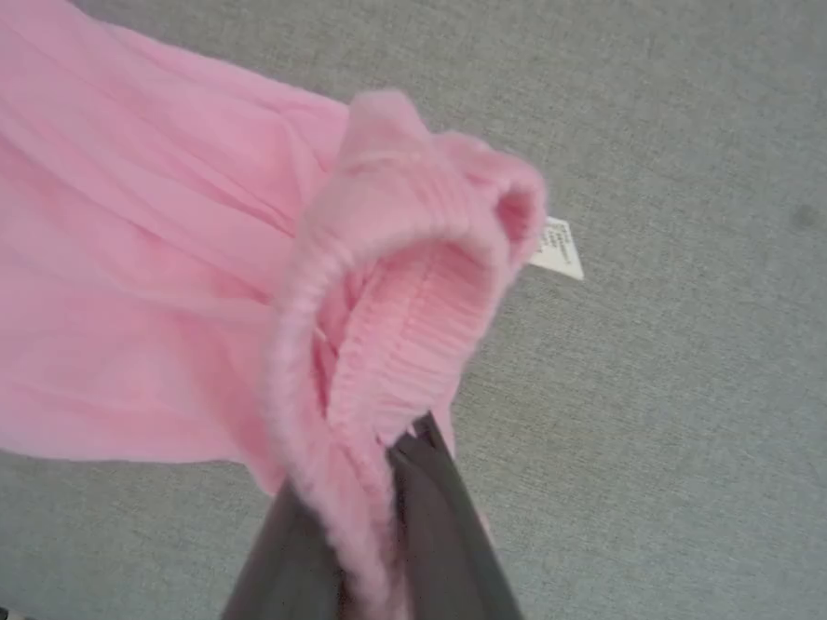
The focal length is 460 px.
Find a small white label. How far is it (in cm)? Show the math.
Position in the image: (558, 249)
Endpoints: (556, 272), (570, 227)
Span in the image = √((570 − 556)² + (272 − 227)²) = 47 px
Actual span ≈ 1.7 cm
Depth = focal length × actual span / span in the image = 460 × 1.7 / 47 = 16.6 cm
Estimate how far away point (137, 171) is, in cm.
15.5
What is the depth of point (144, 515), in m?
0.173
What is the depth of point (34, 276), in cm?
15.8
